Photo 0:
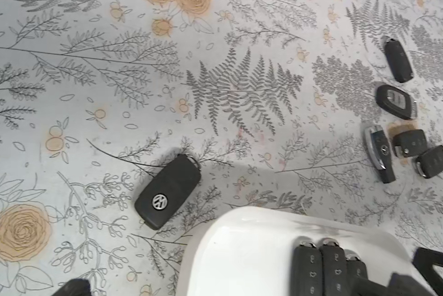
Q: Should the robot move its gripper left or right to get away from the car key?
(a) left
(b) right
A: a
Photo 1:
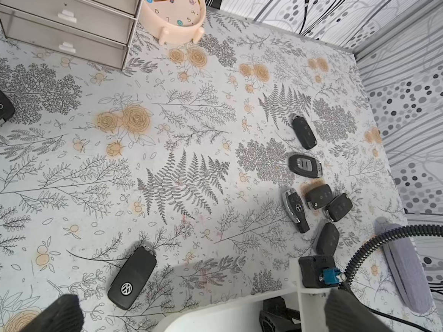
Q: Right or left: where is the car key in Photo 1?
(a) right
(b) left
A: b
